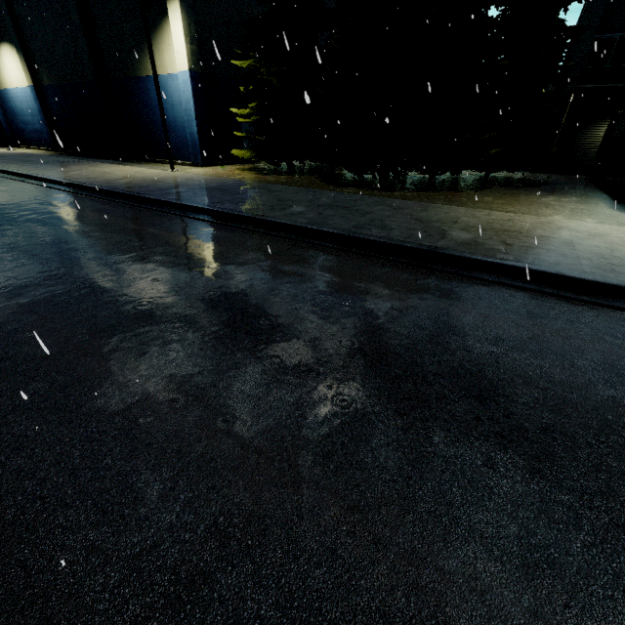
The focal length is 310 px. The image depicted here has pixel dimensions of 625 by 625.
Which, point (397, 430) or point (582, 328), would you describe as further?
point (582, 328)

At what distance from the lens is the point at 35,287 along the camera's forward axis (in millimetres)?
5332

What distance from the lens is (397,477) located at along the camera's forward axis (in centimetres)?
254

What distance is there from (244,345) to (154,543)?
2253 millimetres

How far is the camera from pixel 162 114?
57.9 ft

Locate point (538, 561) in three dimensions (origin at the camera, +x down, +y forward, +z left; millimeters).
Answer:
(1634, 2055, -1486)

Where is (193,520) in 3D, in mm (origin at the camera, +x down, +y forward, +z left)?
(1482, 2221, 843)

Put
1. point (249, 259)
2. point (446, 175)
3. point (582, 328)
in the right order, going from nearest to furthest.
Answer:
point (582, 328), point (249, 259), point (446, 175)

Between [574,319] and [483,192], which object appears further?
[483,192]

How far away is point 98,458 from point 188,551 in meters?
1.18

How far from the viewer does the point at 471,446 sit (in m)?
2.80

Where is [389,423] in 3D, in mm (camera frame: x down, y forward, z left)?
(1065, 3004, -737)

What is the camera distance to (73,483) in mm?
2432

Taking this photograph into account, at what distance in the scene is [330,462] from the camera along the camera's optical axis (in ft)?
8.65

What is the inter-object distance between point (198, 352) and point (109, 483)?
169 cm

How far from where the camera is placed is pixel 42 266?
20.2ft

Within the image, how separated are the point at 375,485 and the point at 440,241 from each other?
6127 mm

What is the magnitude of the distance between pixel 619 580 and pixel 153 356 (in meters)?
4.43

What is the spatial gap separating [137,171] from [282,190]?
991cm

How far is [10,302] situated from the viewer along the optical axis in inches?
192

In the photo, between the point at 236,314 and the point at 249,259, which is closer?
the point at 236,314

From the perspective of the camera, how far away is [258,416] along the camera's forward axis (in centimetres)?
304

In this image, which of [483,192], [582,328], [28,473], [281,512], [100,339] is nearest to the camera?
[281,512]
